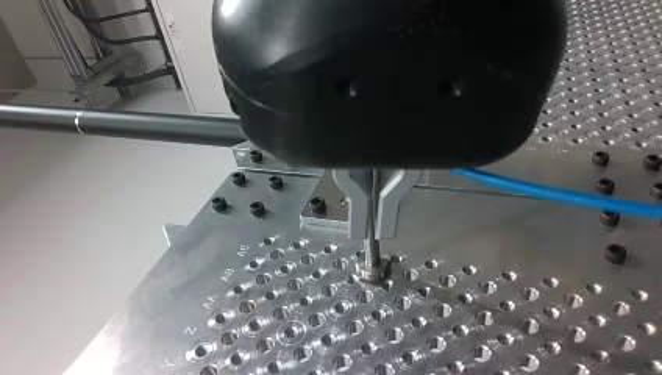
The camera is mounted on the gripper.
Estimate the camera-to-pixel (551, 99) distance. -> around 0.39 m
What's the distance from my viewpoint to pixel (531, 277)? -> around 0.25 m
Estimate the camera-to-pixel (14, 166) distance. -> around 1.90 m
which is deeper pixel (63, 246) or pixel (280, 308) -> pixel (63, 246)
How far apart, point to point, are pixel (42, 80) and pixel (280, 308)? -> around 2.92 m
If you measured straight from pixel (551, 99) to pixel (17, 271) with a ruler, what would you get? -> around 1.56 m
